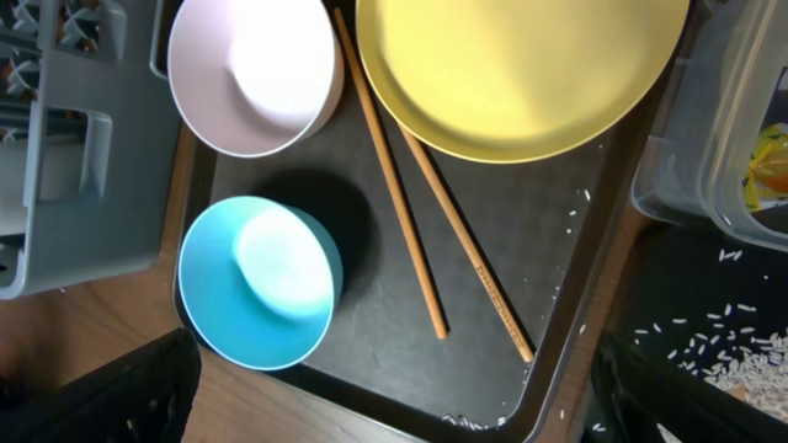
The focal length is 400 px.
Question: Please find the distance between the white bowl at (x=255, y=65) and the gripper's fingertips.
Answer: ~269 mm.

Question: Estimate the vertical offset, in the gripper's frame, from the end-effector axis to the black tray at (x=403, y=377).
Answer: 159 mm down.

Question: What forward distance along the tool axis separates the fingertips from the black tray?
Answer: ~150 mm.

Question: Relative to my fingertips, how far to the side is the black tray?
Answer: 9 mm to the right.

